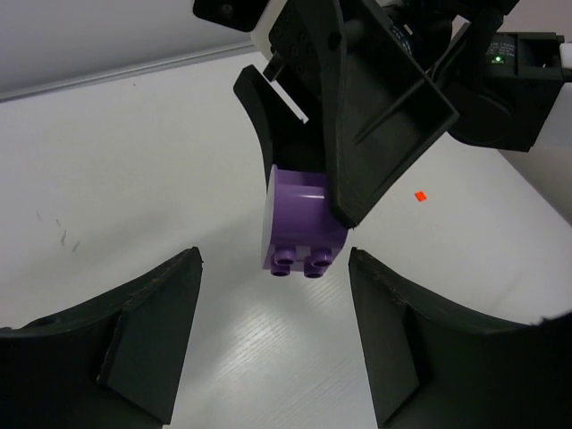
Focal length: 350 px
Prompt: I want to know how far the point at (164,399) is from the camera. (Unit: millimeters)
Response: 108 mm

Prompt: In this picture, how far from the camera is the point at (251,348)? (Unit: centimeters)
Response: 38.6 cm

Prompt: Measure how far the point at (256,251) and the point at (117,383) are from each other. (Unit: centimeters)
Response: 36.7 cm

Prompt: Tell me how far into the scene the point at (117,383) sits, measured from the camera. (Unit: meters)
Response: 0.079 m

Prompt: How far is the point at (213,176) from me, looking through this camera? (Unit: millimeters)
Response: 482 mm

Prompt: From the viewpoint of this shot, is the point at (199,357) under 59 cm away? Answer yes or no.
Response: yes

